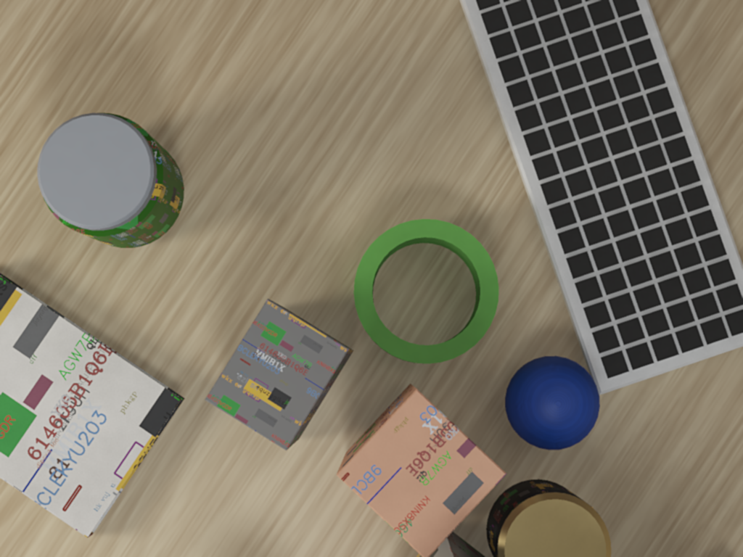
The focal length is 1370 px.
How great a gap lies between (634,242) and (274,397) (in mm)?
297

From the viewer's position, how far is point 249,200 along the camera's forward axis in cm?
101.8

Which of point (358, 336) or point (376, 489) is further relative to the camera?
point (358, 336)

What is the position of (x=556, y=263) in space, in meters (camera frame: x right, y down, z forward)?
(0.135, -0.011, 0.999)

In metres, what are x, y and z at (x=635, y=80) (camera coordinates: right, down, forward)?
(0.193, -0.145, 1.003)

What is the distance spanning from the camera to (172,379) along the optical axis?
3.315ft

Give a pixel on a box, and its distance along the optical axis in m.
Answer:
(419, 471), 0.799 m

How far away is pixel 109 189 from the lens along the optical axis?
897 mm

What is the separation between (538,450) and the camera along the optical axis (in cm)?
100.5

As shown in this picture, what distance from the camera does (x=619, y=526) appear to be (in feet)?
3.283

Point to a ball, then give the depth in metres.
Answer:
(552,402), 0.940 metres

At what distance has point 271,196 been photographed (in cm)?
101.8

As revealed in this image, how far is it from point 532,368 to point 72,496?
13.49 inches

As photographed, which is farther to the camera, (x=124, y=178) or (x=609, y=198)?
(x=609, y=198)

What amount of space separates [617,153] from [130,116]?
1.184ft

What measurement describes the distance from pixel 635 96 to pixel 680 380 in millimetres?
210

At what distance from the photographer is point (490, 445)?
1.005m

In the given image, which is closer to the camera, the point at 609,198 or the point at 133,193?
the point at 133,193

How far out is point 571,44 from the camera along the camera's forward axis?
100.8 centimetres
